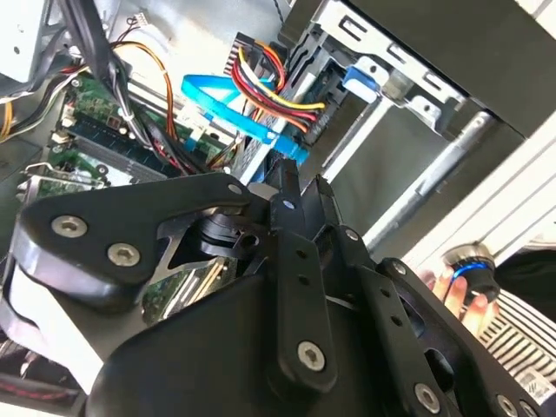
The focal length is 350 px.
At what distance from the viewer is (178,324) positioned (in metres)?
0.06

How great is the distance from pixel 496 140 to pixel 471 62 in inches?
1.72

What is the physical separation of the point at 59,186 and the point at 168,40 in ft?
0.61

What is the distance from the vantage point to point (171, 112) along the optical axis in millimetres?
286

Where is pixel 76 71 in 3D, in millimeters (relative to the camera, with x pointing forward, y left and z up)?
(270, 159, 107)

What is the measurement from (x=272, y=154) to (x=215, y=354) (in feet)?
0.48

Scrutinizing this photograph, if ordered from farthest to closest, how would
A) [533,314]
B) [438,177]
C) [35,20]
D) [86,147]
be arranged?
[533,314]
[86,147]
[438,177]
[35,20]

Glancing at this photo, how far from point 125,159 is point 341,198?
0.648 ft

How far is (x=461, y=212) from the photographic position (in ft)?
1.34

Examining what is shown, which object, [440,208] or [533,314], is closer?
[440,208]

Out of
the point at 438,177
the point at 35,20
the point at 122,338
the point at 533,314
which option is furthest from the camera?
the point at 533,314

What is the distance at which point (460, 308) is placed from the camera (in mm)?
405

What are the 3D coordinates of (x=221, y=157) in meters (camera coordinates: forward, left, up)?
(0.286, 0.046, 0.041)

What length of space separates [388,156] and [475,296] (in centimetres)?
24.7

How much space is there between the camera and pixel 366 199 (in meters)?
0.27

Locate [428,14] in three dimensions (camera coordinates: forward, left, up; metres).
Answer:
(0.136, -0.061, 0.077)

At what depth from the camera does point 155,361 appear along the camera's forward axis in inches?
2.21

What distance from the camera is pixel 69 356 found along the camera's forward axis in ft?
0.21

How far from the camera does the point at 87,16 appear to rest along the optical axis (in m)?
0.17

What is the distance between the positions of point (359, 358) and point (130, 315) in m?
0.05

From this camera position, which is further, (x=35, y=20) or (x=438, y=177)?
(x=438, y=177)

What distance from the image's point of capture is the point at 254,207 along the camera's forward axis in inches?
4.55

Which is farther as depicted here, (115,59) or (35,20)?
(115,59)
